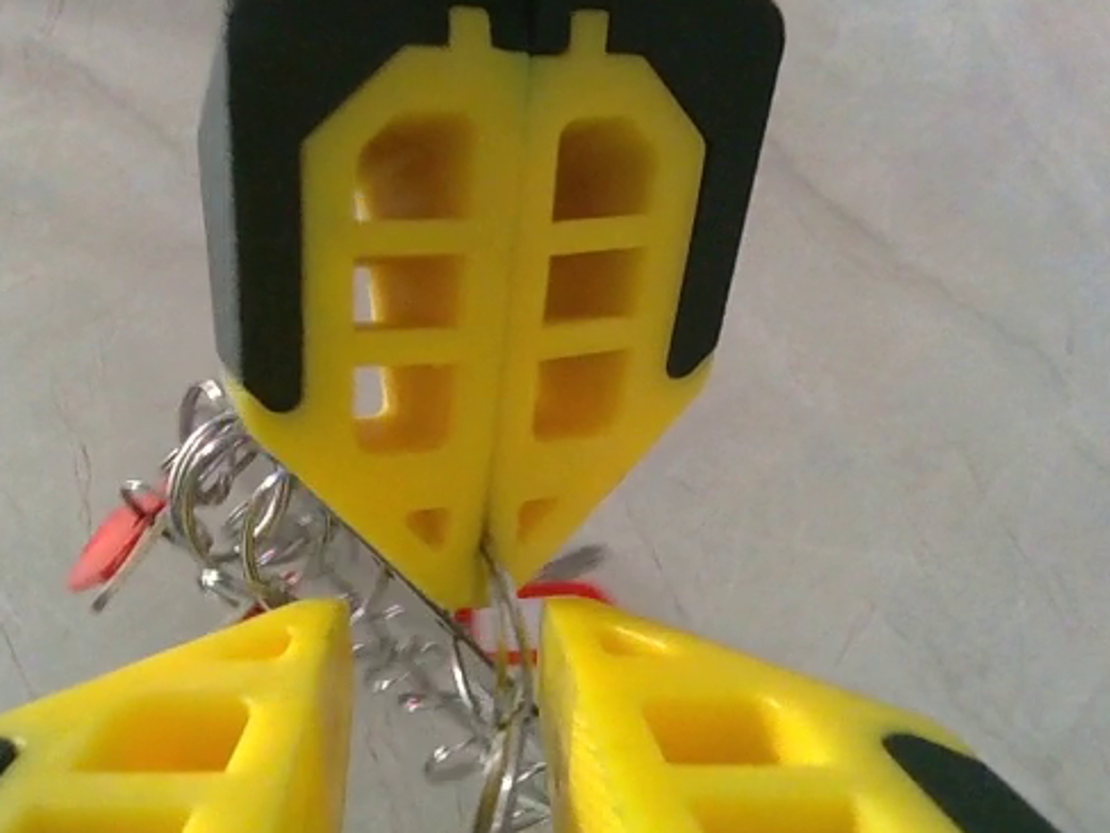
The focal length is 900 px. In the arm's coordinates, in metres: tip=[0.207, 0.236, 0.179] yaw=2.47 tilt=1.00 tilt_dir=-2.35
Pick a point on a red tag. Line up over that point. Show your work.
Red tag: pixel (114, 547)
Going straight down, the gripper lands at: (345, 763)
Offset right in the image ≈ -0.068 m
Offset up in the image ≈ 0.055 m
Image right, in the arm's axes = (cos(yaw), sin(yaw)) = (cos(2.47), sin(2.47)) = (-0.783, 0.622)
Image up, in the arm's axes = (-sin(yaw), cos(yaw)) = (-0.622, -0.783)
Move = offset right × image right + offset up × image up = -0.068 × (-0.783, 0.622) + 0.055 × (-0.622, -0.783) = (0.019, -0.085) m
Target = tip + move = (0.207, 0.236) + (0.019, -0.085) = (0.226, 0.151) m
Length of the move = √(0.019² + (-0.085)²) = 0.087 m
Lined up to begin with (within 0.02 m)? 0.087 ≥ 0.02, so no
